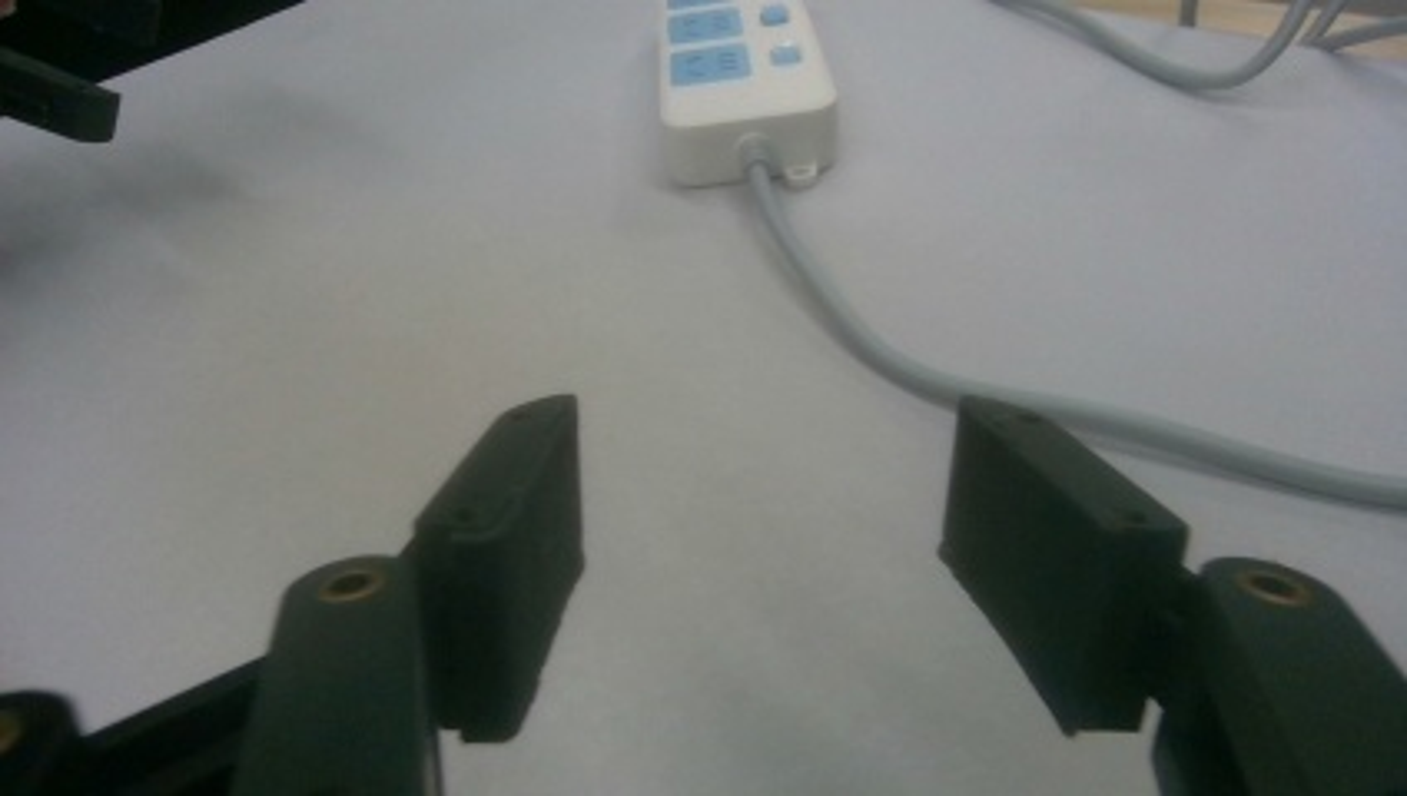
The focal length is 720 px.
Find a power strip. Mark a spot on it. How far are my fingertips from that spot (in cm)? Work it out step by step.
Where the fingertips would meet: pixel (759, 439), depth ≈ 11.2 cm
Power strip: pixel (744, 74), depth ≈ 30.3 cm
Ahead = object depth − fingertip depth = 30.3 − 11.2 = 19.1 cm
Right of the fingertips ≈ 0.9 cm
Down from the fingertips ≈ -14.3 cm
Distance = √(ahead² + right² + down²) = √(19.1² + 0.9² + (-14.3)²) = 23.9 cm
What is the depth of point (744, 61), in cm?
31.1
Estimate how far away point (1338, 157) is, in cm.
27.3
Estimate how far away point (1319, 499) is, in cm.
18.3
